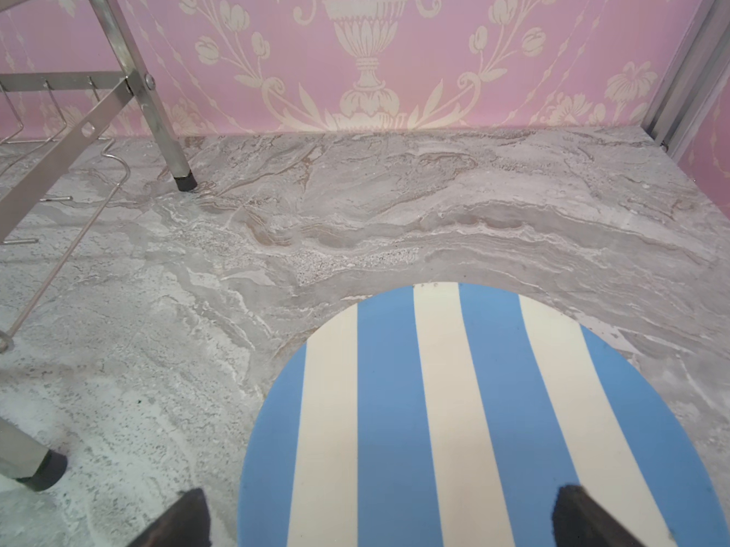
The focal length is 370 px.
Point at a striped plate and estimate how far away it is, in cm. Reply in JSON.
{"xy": [451, 400], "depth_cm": 19.3}
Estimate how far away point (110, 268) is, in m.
0.266
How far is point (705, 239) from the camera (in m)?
0.274
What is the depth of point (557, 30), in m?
0.357
